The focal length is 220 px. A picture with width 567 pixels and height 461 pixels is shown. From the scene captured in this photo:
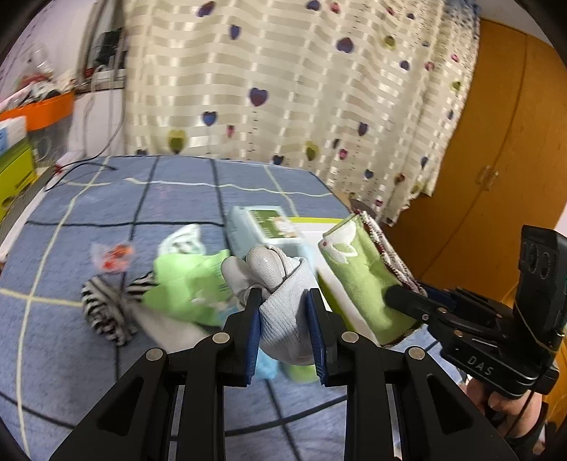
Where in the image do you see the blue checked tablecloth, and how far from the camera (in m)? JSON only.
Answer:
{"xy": [104, 213], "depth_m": 0.308}

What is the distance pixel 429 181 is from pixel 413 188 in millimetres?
105

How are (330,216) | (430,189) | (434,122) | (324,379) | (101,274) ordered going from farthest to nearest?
(430,189)
(434,122)
(330,216)
(101,274)
(324,379)

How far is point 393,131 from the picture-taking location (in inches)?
32.09

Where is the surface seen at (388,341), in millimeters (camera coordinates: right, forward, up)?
(86, 149, -89)

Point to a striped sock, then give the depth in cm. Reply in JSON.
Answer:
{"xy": [104, 311], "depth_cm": 16.2}

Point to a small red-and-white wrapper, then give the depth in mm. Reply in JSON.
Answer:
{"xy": [111, 255], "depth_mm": 231}

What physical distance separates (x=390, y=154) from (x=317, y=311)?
3.262 feet

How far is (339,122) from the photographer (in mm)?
704

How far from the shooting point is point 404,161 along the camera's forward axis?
35.55 inches

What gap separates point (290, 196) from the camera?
563mm

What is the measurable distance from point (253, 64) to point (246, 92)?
0.10m

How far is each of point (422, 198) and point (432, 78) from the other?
616 millimetres

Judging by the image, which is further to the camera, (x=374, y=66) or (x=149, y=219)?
(x=374, y=66)

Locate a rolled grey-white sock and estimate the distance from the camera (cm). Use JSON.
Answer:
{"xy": [280, 307], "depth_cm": 10.2}

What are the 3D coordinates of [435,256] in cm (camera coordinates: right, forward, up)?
(75.6, 91.5, -12.2)

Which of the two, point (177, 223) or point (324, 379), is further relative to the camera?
point (177, 223)

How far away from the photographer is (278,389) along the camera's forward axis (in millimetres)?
199

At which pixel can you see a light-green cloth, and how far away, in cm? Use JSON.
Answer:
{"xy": [187, 282], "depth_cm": 21.9}

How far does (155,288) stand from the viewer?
0.631 ft

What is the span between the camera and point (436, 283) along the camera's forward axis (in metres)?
0.90

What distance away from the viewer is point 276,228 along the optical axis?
1.025 feet
